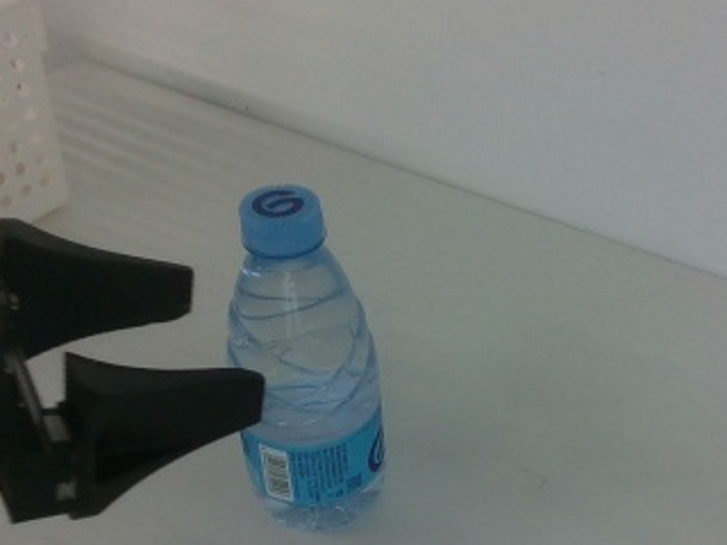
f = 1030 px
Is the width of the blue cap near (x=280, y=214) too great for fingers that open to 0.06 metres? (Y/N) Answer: N.
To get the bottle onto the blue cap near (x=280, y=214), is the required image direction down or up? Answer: Up.
